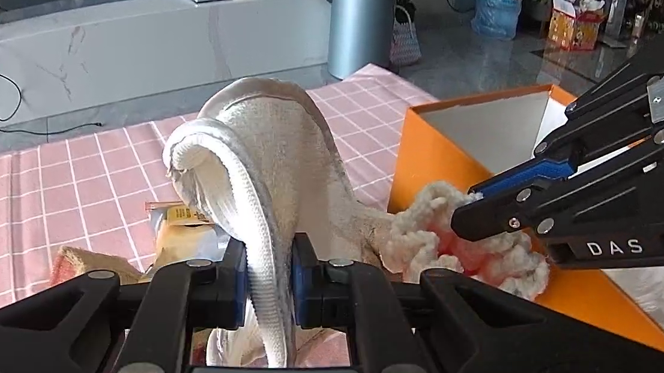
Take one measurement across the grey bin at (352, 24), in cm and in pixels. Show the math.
Physical size ≈ 23.4 cm
Endpoints: (331, 24), (392, 26)
Size in pixels = √((392 - 331)² + (26 - 24)²) = 61 px
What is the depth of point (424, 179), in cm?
34.0
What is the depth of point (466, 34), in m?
2.31
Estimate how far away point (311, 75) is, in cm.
176.4
